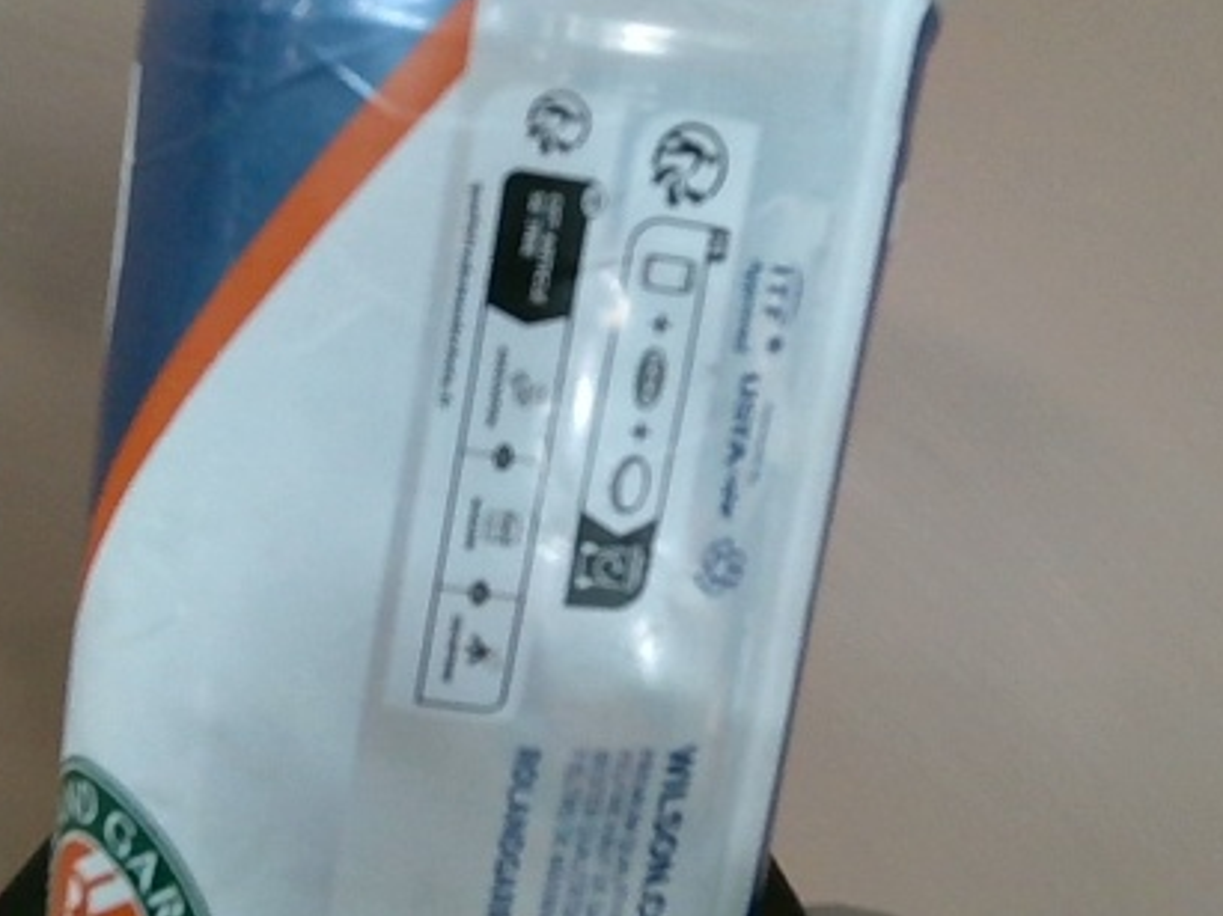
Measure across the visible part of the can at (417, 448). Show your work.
Physical size ≈ 6.3 cm
Edges: (102, 416), (830, 491)
Size in pixels = √((830 − 102)² + (491 − 416)²) = 732 px
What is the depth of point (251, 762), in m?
0.093
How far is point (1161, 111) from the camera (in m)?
0.225
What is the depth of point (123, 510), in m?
0.096
